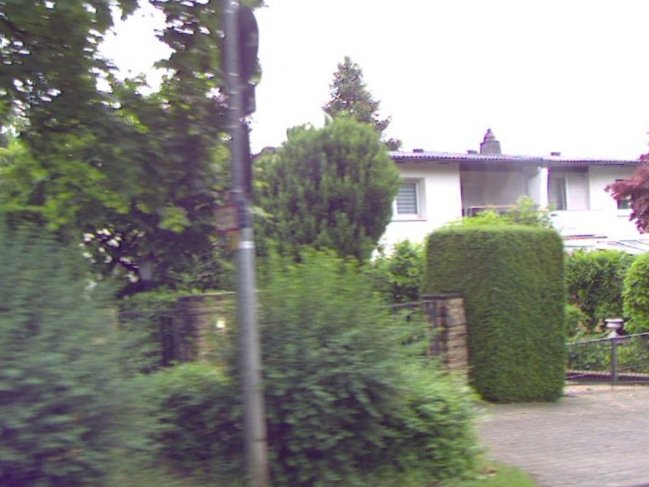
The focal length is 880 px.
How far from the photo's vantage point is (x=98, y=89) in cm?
777

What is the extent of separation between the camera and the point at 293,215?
16752 millimetres

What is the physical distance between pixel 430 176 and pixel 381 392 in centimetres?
2183

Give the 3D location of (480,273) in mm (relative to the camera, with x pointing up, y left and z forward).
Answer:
(-456, -2242, 14049)

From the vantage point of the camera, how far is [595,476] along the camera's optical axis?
28.4 feet

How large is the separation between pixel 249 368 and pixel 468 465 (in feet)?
9.33

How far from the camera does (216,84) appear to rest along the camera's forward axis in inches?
323

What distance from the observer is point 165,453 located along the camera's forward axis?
26.0 feet

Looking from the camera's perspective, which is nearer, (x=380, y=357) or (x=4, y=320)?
(x=4, y=320)

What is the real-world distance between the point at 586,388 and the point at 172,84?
9.61 meters

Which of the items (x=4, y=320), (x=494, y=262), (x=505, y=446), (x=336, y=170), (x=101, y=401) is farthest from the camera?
(x=336, y=170)

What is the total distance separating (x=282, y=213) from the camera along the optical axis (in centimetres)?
1686

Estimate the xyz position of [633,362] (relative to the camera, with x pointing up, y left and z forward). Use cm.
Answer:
(-244, -628, 2031)

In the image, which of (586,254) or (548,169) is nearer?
(586,254)

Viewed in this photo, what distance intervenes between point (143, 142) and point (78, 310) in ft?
5.99

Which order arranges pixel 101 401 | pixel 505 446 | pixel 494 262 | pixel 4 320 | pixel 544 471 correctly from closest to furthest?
pixel 4 320 < pixel 101 401 < pixel 544 471 < pixel 505 446 < pixel 494 262

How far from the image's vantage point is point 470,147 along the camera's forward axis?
32.9 metres

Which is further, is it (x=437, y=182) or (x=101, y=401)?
(x=437, y=182)

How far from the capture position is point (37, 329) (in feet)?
17.5

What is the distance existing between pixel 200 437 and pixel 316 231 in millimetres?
8590

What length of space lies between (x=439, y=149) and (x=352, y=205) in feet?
38.4

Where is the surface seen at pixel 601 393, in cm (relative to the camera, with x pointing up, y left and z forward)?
(-229, -421, 1507)

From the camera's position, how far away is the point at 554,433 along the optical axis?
1115 centimetres
